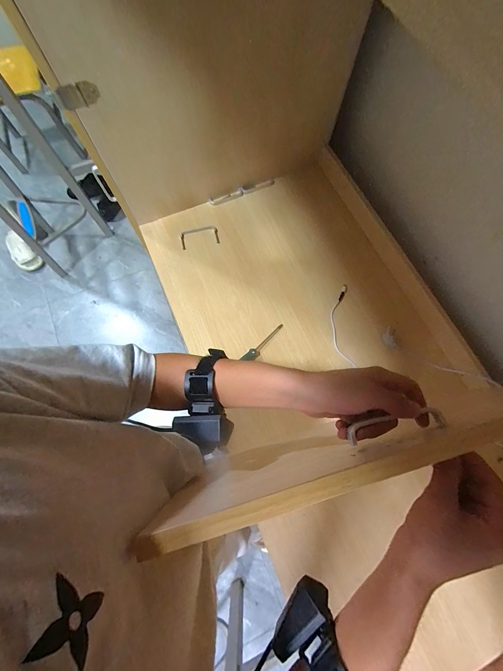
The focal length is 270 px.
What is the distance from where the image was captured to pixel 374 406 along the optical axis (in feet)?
0.87

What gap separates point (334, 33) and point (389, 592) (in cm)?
88.3

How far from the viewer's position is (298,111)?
65.7 centimetres

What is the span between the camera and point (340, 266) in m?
0.75

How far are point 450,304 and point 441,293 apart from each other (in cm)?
3.5

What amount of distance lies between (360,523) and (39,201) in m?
1.96

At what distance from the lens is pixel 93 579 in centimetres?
16.8

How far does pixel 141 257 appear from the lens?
153.1 cm

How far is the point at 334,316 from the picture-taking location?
701 mm

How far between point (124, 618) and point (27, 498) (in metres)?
0.10

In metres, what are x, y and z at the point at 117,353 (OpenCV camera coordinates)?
(-0.158, 0.022, 0.321)

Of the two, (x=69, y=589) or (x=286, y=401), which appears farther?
(x=286, y=401)

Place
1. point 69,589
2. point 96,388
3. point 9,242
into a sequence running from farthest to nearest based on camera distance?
point 9,242
point 96,388
point 69,589

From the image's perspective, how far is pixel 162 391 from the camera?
1.085ft

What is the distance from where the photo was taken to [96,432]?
0.25 m

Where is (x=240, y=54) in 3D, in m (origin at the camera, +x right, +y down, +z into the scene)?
(-0.019, -0.501, 0.485)

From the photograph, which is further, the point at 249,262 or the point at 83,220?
the point at 83,220

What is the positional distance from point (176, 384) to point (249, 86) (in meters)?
0.61

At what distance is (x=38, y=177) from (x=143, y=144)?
5.430ft

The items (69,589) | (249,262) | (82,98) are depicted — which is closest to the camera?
(69,589)

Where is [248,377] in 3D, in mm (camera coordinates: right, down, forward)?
(-3, 47, 305)

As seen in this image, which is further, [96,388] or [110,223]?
[110,223]

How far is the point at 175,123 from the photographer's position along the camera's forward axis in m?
0.59
